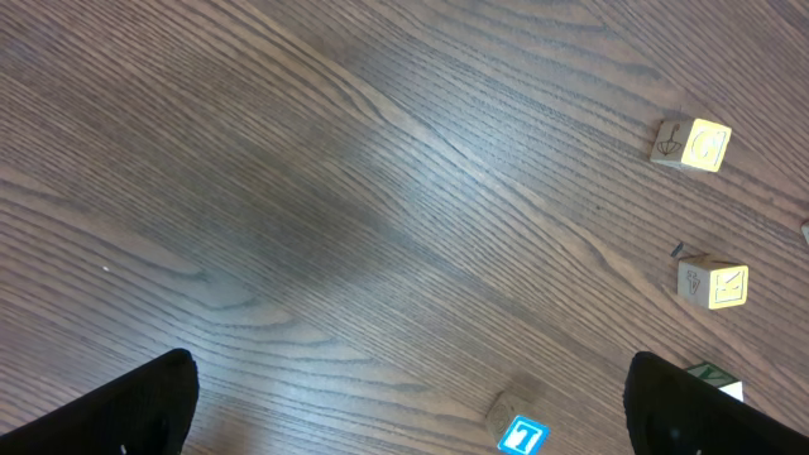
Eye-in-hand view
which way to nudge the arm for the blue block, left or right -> Confirmed: right.
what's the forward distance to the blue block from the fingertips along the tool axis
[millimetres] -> Around 130 millimeters forward.
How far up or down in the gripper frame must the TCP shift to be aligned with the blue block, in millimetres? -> About 192 millimeters down.
